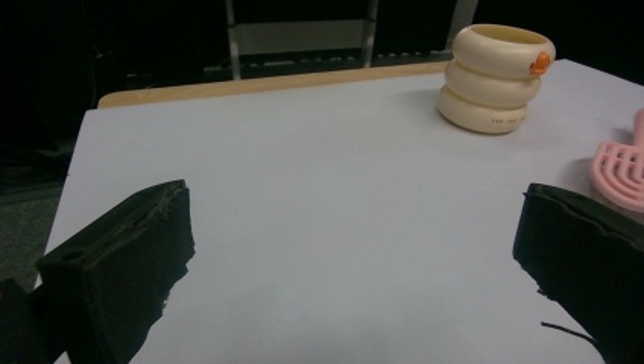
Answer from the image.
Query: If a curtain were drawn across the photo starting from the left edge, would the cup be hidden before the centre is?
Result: no
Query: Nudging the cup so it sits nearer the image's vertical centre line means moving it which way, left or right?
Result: left
